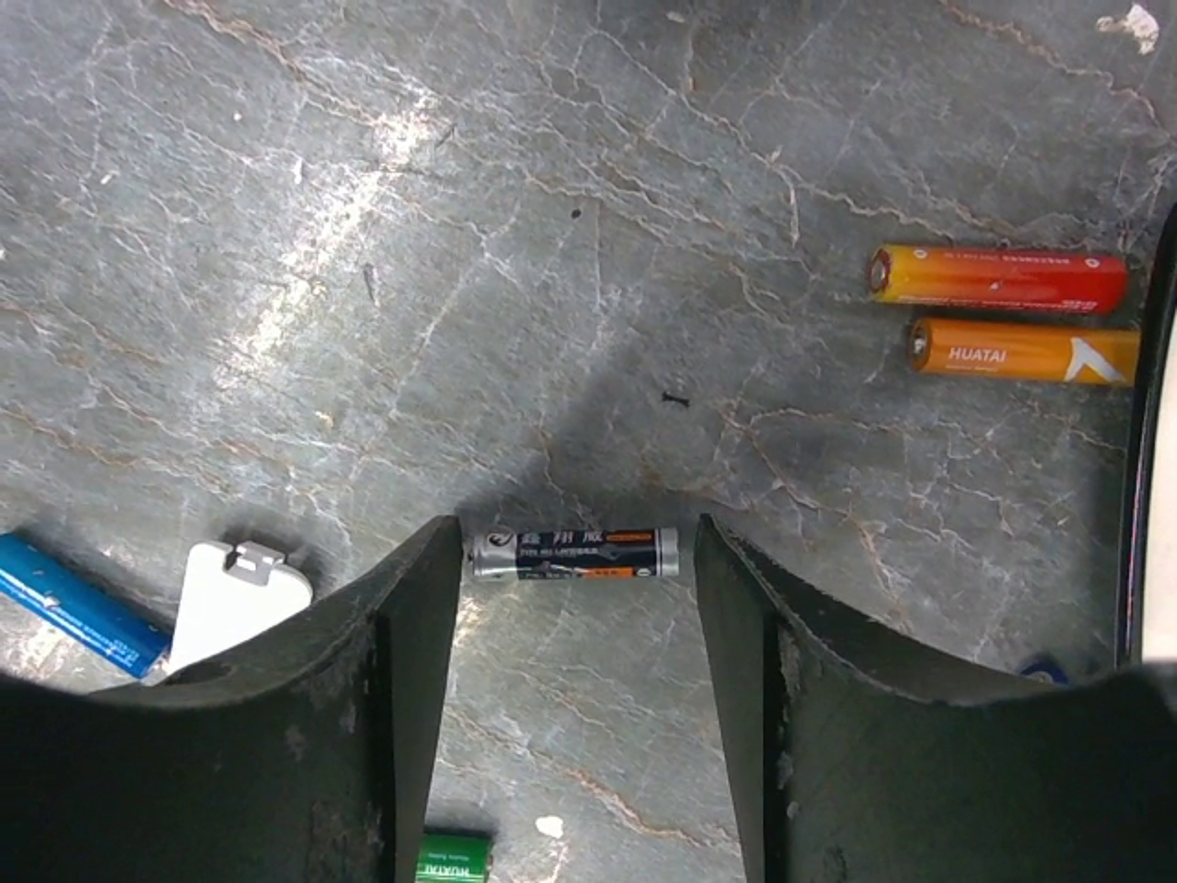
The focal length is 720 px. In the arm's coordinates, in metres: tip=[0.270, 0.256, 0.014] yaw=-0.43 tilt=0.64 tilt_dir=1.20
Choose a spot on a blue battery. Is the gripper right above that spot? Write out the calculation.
Blue battery: at (63, 598)
Spot straight below the gripper: (574, 530)
Offset right in the picture ≈ -0.110 m
Offset up in the picture ≈ -0.015 m
Picture right, in the arm's axes = (cos(yaw), sin(yaw)) = (cos(-0.43), sin(-0.43)) = (0.909, -0.417)
Picture up, in the arm's axes = (-sin(yaw), cos(yaw)) = (0.417, 0.909)
Move = offset right × picture right + offset up × picture up = -0.110 × (0.909, -0.417) + (-0.015) × (0.417, 0.909) = (-0.106, 0.032) m
New position = tip + move = (0.270, 0.256) + (-0.106, 0.032) = (0.164, 0.288) m
Length of the move = √((-0.106)² + 0.032²) = 0.111 m
Lined up (within 0.02 m)? 0.111 ≥ 0.02, so no
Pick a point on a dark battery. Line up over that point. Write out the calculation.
Dark battery: at (648, 550)
Spot straight below the gripper: (574, 530)
Offset right in the picture ≈ 0.015 m
Offset up in the picture ≈ -0.002 m
Picture right, in the arm's axes = (cos(yaw), sin(yaw)) = (cos(-0.43), sin(-0.43)) = (0.909, -0.417)
Picture up, in the arm's axes = (-sin(yaw), cos(yaw)) = (0.417, 0.909)
Move = offset right × picture right + offset up × picture up = 0.015 × (0.909, -0.417) + (-0.002) × (0.417, 0.909) = (0.013, -0.008) m
New position = tip + move = (0.270, 0.256) + (0.013, -0.008) = (0.283, 0.248) m
Length of the move = √(0.013² + (-0.008)²) = 0.015 m
Lined up before moving (within 0.02 m)? 0.015 < 0.02, so yes
